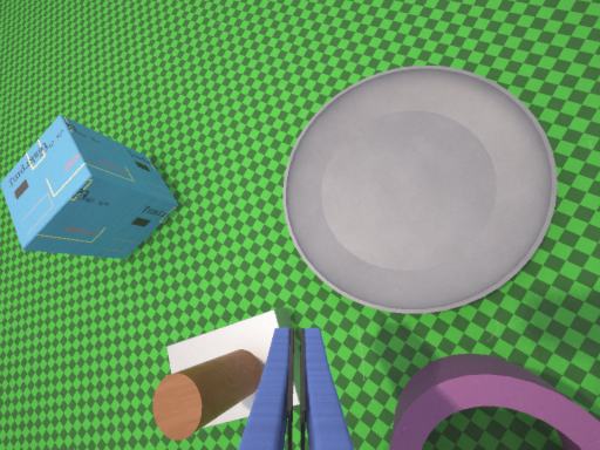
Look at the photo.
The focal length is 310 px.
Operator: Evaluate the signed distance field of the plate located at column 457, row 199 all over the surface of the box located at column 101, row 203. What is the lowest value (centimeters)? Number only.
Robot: 11
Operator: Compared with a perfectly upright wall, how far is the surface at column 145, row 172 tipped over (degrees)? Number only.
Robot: 0
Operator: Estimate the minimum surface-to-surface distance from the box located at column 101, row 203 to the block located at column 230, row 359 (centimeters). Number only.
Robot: 11
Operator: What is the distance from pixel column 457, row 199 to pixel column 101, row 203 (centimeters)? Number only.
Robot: 26
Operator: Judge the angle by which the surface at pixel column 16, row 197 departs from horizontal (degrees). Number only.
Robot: 0
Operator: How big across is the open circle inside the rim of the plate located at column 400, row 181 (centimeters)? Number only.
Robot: 17
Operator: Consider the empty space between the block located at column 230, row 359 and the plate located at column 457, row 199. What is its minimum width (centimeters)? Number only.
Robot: 4
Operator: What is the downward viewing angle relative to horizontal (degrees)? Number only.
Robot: 67
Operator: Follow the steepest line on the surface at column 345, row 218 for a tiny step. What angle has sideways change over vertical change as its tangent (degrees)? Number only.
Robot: 90
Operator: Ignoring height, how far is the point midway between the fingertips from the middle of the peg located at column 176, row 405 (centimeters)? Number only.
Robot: 8
